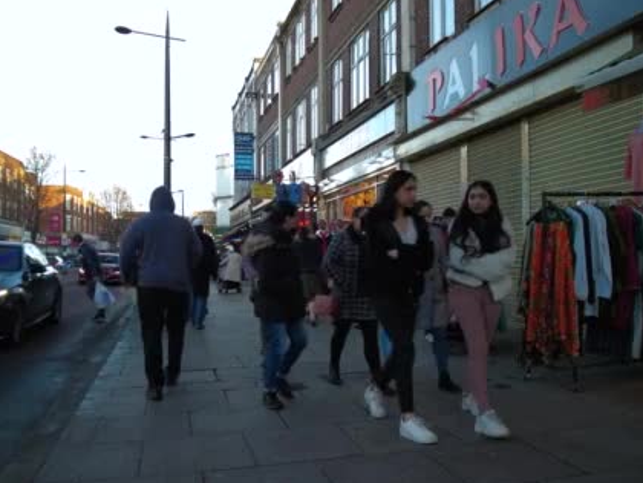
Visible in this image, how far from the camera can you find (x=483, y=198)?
173 inches

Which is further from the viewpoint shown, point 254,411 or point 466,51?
point 466,51

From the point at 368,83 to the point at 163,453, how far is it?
14.1 metres

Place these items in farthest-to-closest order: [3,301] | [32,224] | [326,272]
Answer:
[32,224]
[3,301]
[326,272]

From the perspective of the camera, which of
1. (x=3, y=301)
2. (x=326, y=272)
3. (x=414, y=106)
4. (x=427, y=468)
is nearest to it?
(x=427, y=468)

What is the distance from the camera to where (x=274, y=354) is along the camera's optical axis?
508 centimetres

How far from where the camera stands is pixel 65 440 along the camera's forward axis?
13.7 feet

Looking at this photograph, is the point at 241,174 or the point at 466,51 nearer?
the point at 466,51

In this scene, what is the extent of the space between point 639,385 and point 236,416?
3394 millimetres

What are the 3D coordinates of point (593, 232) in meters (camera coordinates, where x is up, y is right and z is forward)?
(0.07, 2.14, 5.24)

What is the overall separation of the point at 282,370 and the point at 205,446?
4.50 feet

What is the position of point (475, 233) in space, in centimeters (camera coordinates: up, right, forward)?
(5, 103, 443)

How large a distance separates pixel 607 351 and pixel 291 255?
287 centimetres

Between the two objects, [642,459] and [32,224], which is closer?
[642,459]

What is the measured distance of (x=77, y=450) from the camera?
3989 millimetres

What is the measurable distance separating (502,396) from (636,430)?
45.3 inches

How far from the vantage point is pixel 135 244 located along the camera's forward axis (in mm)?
5401

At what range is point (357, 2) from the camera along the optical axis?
17.5 m

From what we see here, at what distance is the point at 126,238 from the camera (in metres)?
5.42

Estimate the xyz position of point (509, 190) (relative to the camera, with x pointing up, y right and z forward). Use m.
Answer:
(0.77, 2.86, 10.09)

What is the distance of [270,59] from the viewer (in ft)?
104

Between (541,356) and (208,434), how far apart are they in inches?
111

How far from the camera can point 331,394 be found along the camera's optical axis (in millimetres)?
5489
